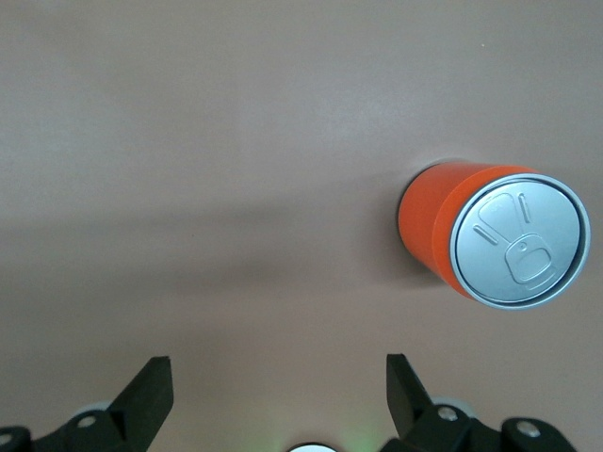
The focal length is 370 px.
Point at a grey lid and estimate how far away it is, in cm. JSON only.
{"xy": [520, 240], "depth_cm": 42.6}
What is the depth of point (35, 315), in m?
0.66
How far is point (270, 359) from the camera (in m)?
0.68
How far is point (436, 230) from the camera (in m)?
0.46
